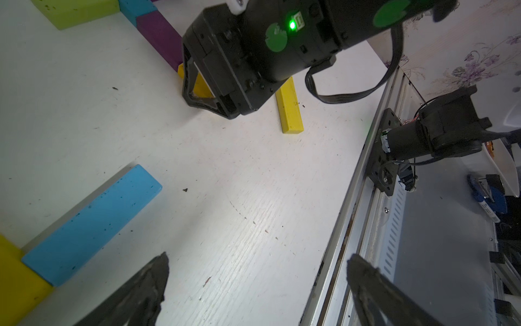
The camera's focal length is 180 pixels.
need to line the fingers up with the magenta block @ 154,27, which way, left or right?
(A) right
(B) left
(B)

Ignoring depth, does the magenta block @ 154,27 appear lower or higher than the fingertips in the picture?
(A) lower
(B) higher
(B)

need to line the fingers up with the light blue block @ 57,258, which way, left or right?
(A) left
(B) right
(A)

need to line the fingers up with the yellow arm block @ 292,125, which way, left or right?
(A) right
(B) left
(A)

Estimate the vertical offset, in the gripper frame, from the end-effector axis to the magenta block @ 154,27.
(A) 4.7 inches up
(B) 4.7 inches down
(A)

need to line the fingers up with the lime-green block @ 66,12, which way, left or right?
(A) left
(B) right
(A)

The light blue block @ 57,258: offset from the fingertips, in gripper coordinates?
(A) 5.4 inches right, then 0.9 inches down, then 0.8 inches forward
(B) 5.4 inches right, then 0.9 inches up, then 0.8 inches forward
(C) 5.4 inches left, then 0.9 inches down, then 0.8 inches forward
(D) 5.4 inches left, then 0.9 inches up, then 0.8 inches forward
(C)

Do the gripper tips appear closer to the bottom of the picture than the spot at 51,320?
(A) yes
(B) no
(B)

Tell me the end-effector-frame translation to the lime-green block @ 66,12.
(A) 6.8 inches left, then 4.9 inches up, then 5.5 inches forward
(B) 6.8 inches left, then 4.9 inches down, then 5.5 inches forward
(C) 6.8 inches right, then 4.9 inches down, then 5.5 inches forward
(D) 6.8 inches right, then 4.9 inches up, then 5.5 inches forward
(A)

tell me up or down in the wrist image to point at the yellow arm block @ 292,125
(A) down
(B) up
(B)

